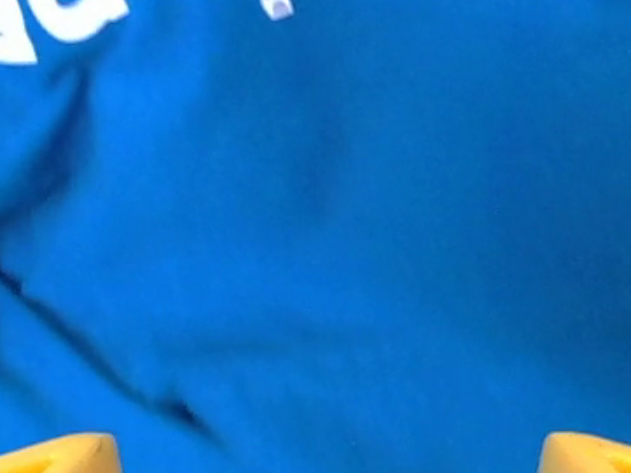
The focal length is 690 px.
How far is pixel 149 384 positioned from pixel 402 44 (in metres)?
0.126

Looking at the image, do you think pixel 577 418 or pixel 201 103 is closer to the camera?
pixel 577 418

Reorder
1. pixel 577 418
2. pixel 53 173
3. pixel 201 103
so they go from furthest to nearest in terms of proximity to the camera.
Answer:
pixel 53 173
pixel 201 103
pixel 577 418

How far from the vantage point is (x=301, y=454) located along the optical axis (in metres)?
0.192

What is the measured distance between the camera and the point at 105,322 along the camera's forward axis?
0.694 ft

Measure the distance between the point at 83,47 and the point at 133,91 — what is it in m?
0.020

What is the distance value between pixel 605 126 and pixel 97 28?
5.70 inches

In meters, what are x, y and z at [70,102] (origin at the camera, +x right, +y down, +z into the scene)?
(-0.074, -0.041, 0.206)

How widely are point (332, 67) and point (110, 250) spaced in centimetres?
8.7

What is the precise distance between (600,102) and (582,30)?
2.1cm

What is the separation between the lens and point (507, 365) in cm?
17.5

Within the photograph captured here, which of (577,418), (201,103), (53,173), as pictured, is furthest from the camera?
(53,173)

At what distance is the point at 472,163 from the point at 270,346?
0.076 m

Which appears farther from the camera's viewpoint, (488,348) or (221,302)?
(221,302)

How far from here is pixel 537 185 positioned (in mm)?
177

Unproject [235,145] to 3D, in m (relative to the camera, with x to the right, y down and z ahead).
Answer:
(-0.023, -0.026, 0.194)

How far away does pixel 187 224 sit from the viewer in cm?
20.0

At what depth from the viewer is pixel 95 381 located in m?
0.219

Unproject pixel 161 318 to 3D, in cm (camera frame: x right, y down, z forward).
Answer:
(-4.6, 2.4, 20.4)

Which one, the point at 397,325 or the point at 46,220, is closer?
the point at 397,325

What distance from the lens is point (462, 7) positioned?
188 millimetres

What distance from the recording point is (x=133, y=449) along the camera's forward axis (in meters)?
0.214

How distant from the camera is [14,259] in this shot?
225mm
